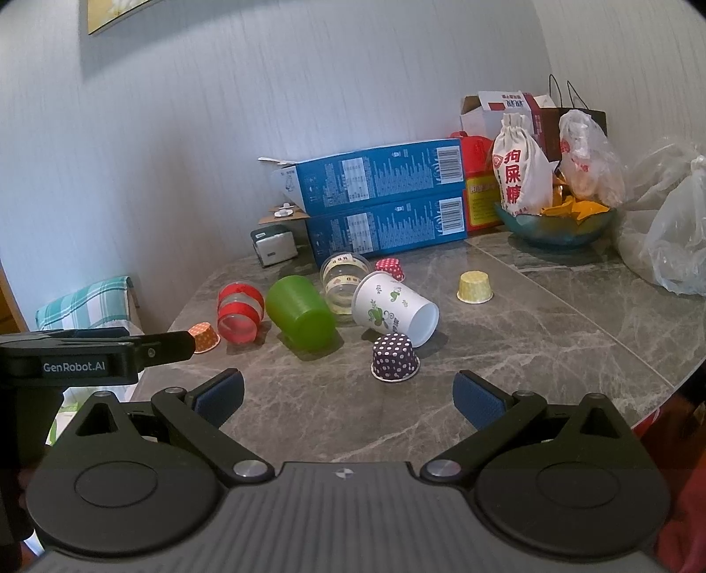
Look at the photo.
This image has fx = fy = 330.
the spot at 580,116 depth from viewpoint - 367 mm
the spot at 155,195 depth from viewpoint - 733 mm
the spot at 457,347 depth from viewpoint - 331 mm
